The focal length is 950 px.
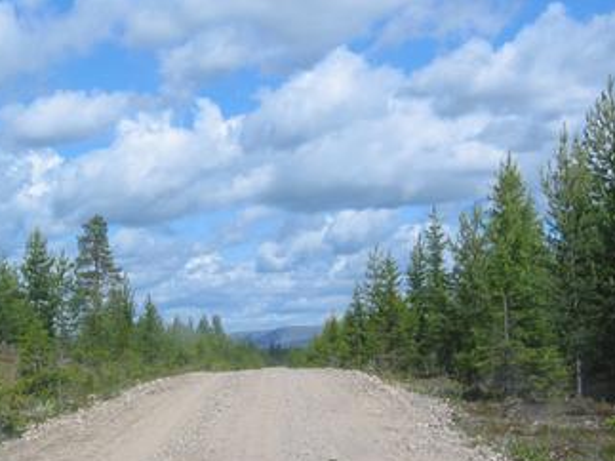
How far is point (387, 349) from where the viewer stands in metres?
53.2

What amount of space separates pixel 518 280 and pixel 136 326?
112ft

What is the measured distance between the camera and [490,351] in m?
30.1

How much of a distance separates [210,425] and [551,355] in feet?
37.6

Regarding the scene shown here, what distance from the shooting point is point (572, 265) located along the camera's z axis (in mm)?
36046

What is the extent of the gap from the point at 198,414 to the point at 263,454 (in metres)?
7.18

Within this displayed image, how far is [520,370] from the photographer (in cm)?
2926

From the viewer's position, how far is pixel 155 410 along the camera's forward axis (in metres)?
25.8

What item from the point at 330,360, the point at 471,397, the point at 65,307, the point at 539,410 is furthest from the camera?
the point at 330,360

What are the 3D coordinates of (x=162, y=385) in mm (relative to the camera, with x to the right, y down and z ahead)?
(-5683, 6101, 36548)

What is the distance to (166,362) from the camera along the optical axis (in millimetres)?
60506

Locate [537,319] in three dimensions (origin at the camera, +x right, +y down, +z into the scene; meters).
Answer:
(7.13, 2.79, 29.96)

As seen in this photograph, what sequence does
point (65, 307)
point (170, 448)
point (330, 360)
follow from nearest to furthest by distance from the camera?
point (170, 448) < point (65, 307) < point (330, 360)

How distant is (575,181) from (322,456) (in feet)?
94.6

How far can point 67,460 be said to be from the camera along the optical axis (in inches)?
677

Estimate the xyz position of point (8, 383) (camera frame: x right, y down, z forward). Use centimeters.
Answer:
(-715, 366, 2196)

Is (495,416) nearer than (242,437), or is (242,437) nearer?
(242,437)

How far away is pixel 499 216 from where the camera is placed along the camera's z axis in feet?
141

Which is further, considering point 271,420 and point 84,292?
point 84,292

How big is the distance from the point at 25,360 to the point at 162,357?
114ft

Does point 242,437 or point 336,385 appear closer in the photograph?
point 242,437

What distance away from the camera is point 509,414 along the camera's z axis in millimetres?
26070

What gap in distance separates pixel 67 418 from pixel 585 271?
19.8 meters
